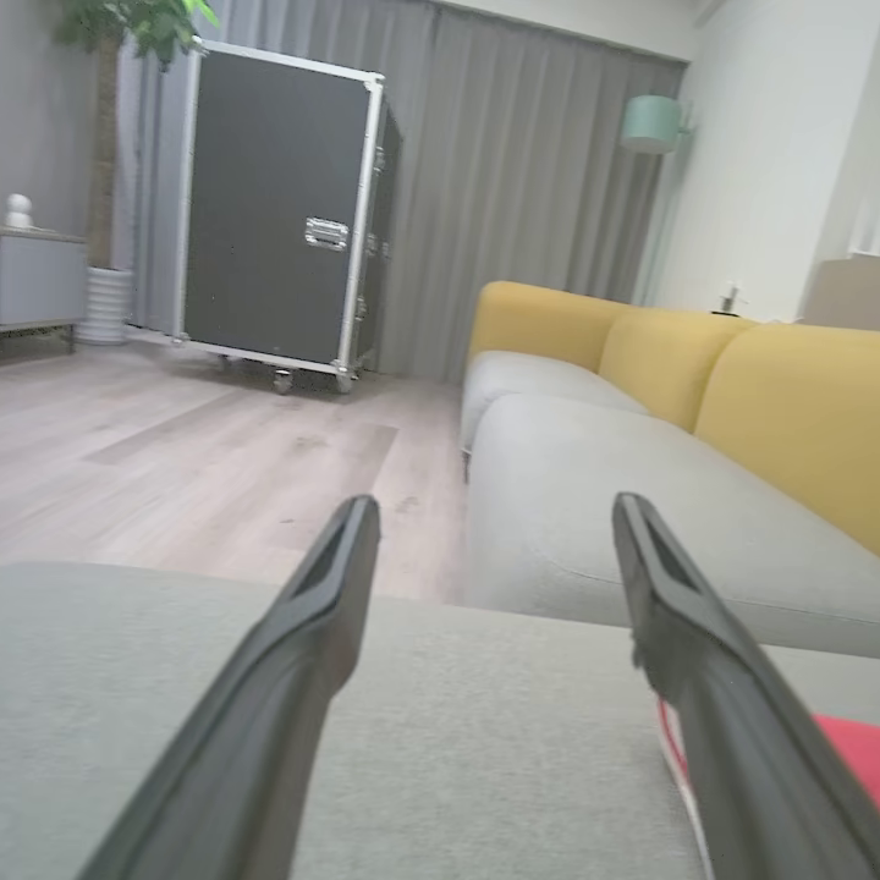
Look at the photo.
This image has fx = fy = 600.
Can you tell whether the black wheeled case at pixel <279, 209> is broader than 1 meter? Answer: No.
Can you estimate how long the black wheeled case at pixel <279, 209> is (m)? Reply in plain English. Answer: The longest visible dimension of the black wheeled case at pixel <279, 209> is 1.2 meters.
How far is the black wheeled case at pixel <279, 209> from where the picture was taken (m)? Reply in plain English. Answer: The camera sees the black wheeled case at pixel <279, 209> at a depth of 2.4 meters.
